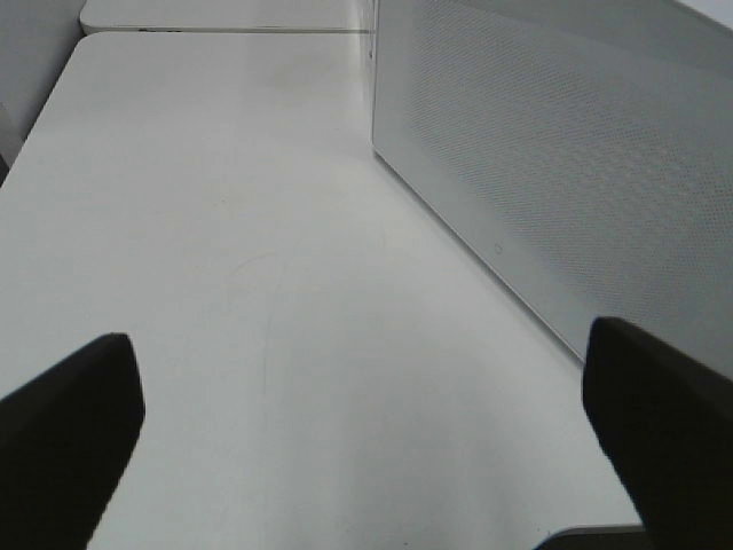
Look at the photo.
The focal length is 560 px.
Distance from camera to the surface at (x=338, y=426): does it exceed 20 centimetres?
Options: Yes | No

Yes

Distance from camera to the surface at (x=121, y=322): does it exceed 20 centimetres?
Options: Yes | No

Yes

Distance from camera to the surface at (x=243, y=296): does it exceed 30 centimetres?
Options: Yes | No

Yes

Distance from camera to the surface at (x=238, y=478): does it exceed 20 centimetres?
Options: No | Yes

Yes

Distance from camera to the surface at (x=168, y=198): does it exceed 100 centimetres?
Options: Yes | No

No

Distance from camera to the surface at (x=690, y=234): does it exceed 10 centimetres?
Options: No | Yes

Yes

